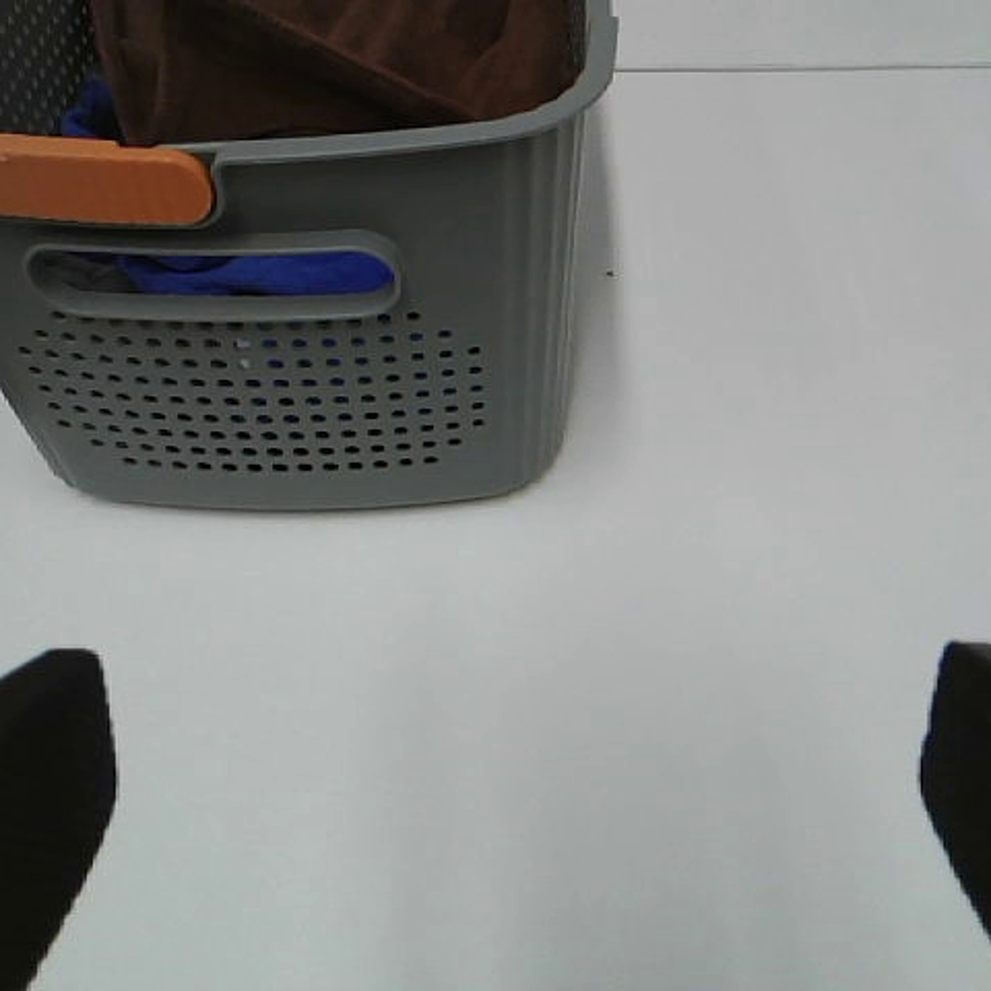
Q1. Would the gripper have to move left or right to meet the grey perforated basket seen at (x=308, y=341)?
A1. left

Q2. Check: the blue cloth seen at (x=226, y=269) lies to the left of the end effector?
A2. yes

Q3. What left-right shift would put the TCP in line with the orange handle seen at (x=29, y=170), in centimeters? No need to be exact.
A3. 14 cm left

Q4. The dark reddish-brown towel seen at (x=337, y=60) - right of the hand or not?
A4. no

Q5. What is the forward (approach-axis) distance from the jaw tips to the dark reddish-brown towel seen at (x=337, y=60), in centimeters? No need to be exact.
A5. 39 cm

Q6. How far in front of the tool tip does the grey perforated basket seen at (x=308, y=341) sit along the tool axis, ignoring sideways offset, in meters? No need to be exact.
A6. 0.26 m

